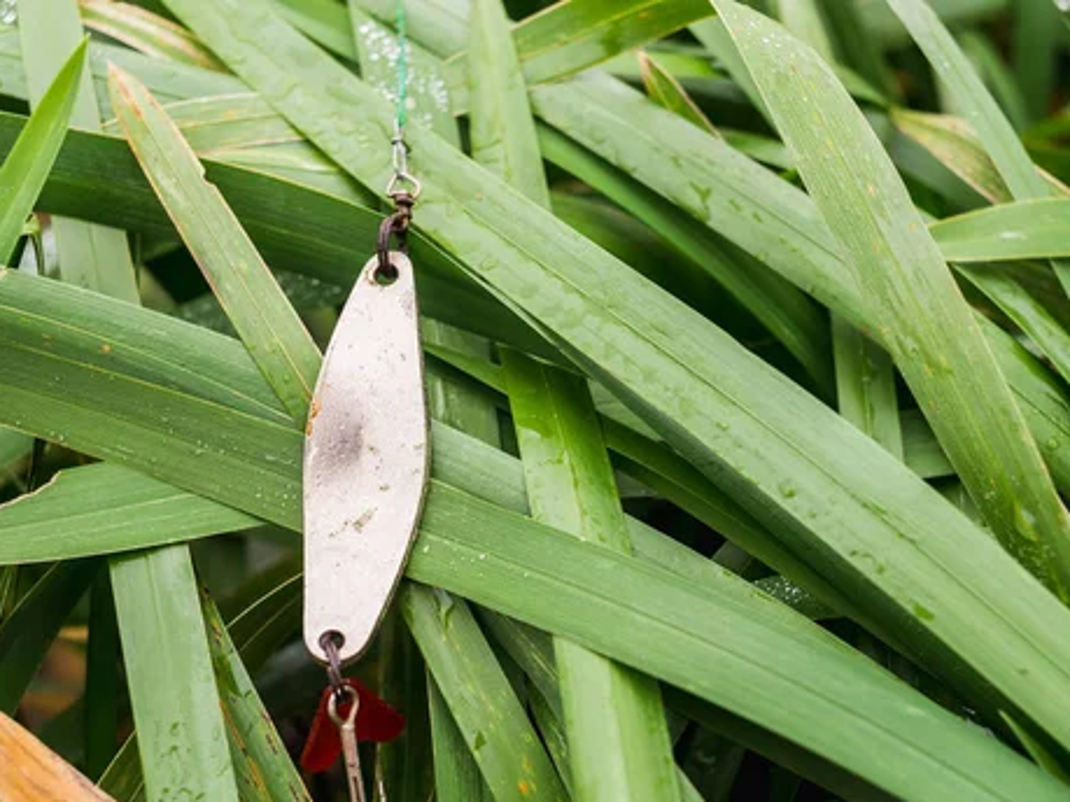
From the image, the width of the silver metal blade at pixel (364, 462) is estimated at 0.018 m.
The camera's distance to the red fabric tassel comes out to 0.205 m.
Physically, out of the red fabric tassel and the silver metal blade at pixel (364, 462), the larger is the silver metal blade.
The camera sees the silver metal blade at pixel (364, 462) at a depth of 0.199 m.
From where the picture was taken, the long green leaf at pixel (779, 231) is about 0.224 m away.
